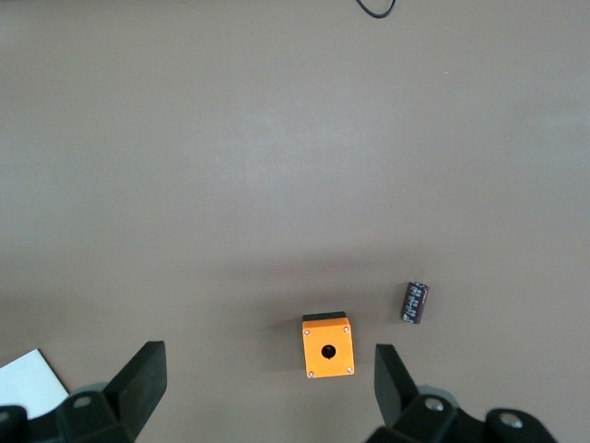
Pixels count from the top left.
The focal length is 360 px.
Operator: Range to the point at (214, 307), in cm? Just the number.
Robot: 59.2
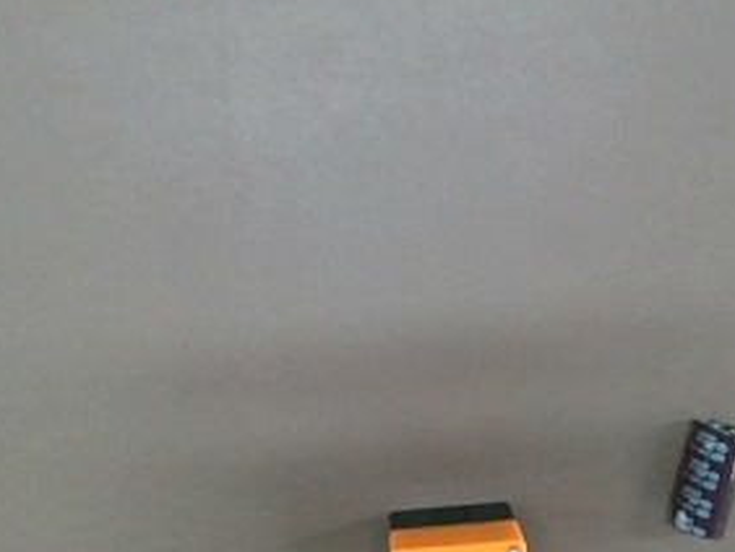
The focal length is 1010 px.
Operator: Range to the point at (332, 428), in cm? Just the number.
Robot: 58.9
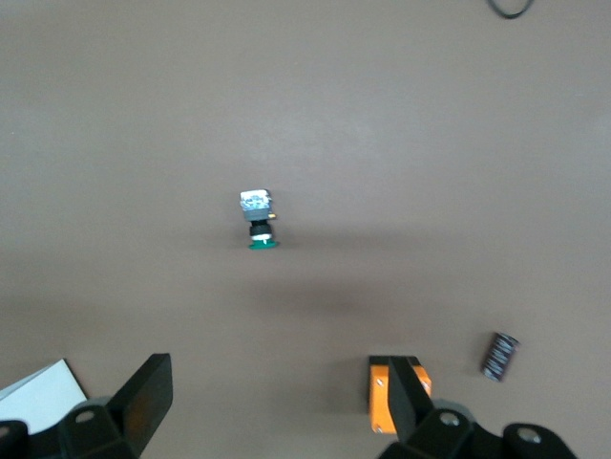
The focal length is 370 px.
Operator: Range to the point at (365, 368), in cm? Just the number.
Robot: 53.7
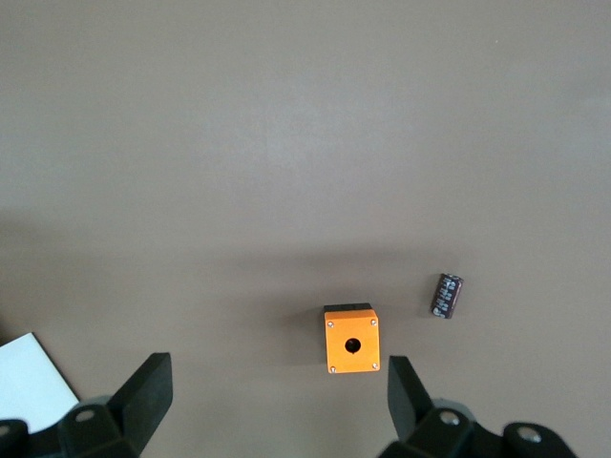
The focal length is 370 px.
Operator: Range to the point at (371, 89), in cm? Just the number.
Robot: 52.1
